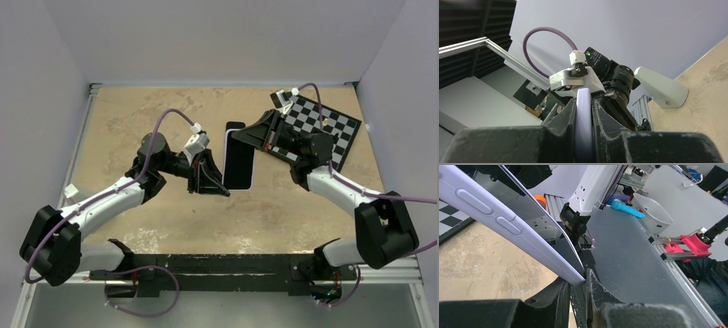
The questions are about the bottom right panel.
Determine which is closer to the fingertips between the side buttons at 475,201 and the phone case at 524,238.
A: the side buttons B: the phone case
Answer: B: the phone case
